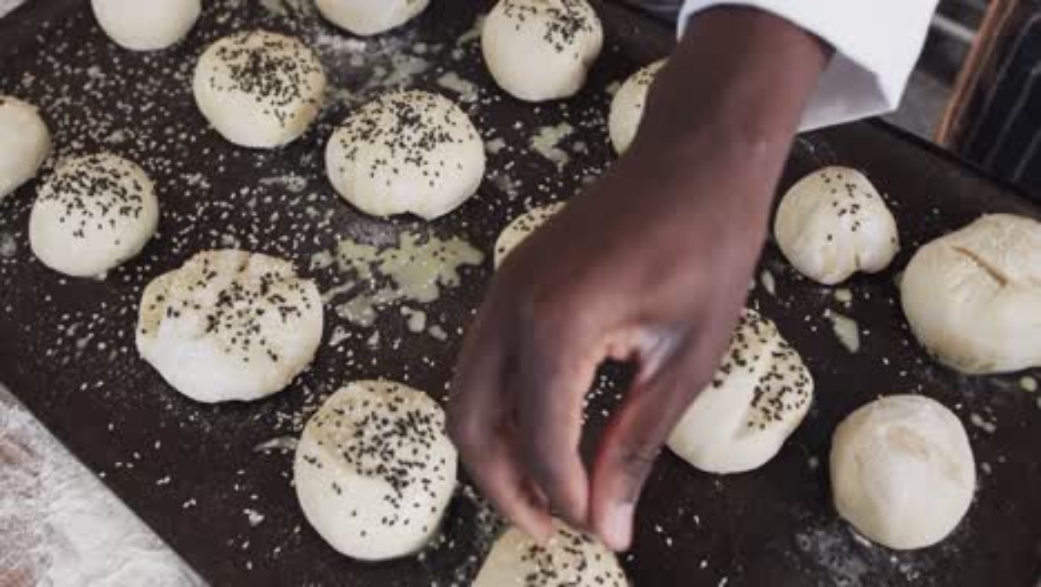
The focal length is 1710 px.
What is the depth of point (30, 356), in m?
0.70
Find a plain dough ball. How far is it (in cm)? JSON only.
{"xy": [230, 325], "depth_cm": 68.2}
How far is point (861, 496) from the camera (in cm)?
63.8
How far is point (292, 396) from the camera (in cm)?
68.8
